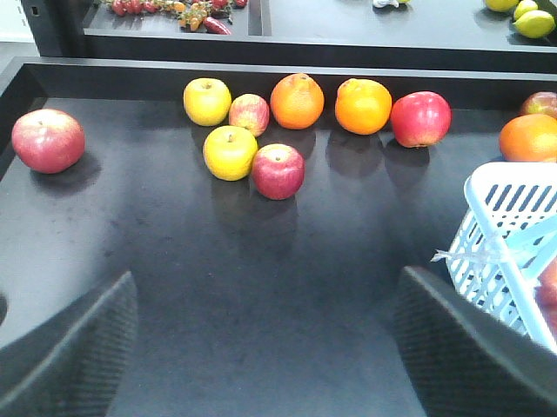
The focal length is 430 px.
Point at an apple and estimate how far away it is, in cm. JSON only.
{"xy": [47, 136], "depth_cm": 59.2}
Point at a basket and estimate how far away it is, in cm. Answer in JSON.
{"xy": [503, 245], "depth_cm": 40.9}
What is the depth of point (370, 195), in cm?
65.0
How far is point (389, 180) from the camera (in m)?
0.68
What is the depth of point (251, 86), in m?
0.77
